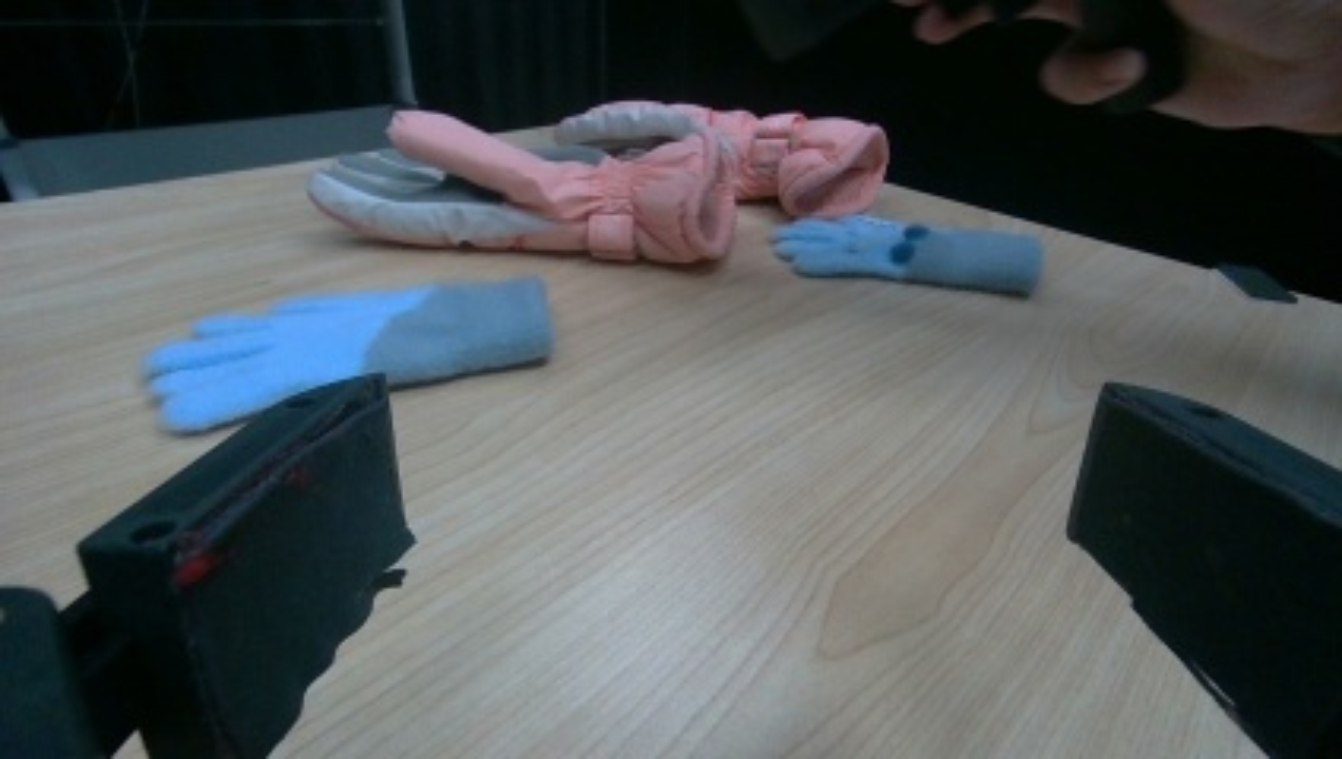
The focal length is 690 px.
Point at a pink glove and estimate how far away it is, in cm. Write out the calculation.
Pixel: (644, 207)
Edge pixels: (318, 171), (732, 200)
Size in the image = √((732 − 318)² + (200 − 171)²) = 415 px
Physical size ≈ 20.3 cm
Depth = focal length × physical size ÷ size in the image = 690 × 20.3 ÷ 415 = 33.8 cm
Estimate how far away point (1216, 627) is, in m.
0.07
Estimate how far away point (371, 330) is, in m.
0.25
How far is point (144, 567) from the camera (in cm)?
5.5
